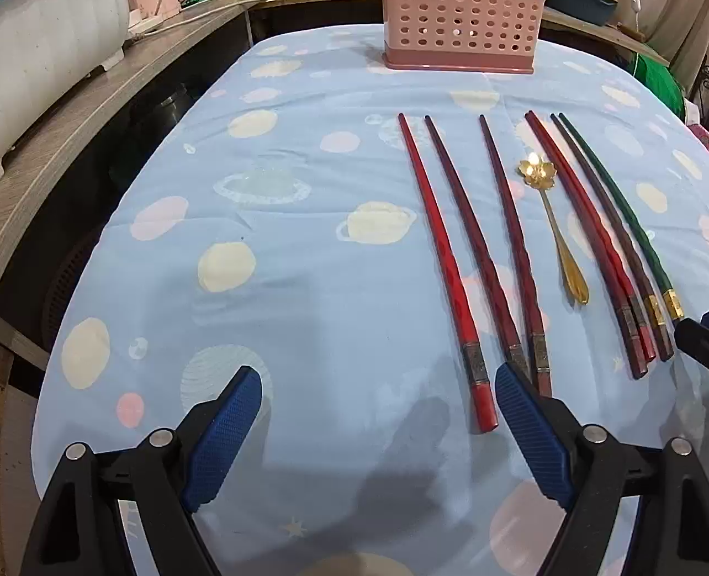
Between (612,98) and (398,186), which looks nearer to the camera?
(398,186)

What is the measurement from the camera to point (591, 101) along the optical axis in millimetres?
270

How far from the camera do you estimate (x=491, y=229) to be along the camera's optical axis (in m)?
0.18

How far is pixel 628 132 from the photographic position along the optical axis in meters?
0.24

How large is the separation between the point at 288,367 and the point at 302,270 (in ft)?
0.17

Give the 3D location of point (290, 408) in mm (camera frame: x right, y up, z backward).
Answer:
(-28, -52, -138)

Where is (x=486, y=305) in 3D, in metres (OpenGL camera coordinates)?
(0.064, -0.009, -0.157)

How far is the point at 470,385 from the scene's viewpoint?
0.14 metres

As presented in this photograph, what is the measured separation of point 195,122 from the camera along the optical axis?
0.914 ft

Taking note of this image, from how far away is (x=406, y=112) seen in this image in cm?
25.4

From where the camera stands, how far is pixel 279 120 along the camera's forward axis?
26.1 cm

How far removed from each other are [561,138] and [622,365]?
0.20 metres

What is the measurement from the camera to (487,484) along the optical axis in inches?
4.46

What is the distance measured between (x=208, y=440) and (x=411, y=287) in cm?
11.8

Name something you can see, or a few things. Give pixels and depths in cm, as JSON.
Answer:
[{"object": "red chopstick", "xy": [447, 268], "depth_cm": 16.6}]

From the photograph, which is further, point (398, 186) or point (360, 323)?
point (398, 186)

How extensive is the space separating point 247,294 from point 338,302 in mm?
49

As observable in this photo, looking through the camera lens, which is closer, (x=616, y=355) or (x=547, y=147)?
(x=616, y=355)
